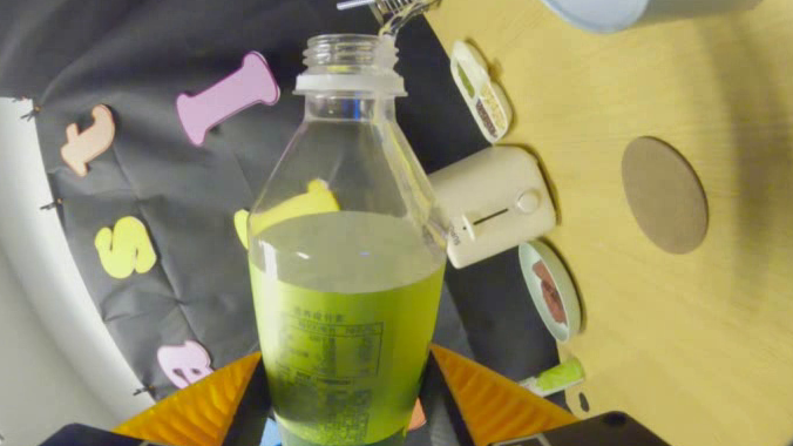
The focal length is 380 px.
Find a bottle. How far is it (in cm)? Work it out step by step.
Position in the image: (344, 220)
Endpoints: (249, 259), (444, 259)
Span in pixels = 444 - 249 = 195 px
True span ~ 5.0 cm
Distance = focal length * true span / span in pixels = 380 * 5.0 / 195 = 9.7 cm
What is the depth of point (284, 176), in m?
0.096
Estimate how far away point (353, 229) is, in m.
0.089
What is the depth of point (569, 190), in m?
0.414
